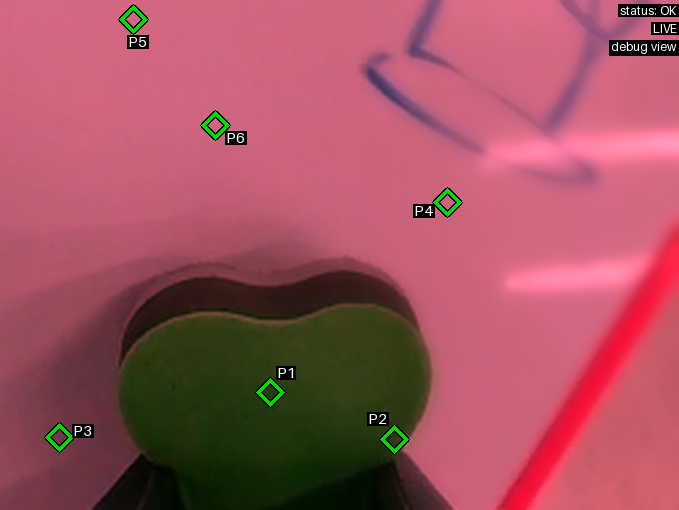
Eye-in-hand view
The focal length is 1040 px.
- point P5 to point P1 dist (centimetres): 5.0
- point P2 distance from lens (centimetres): 13.0
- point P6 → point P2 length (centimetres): 4.8
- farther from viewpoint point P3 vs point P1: point P3
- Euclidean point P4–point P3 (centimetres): 6.7
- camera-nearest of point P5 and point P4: point P5
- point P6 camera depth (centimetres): 14.1
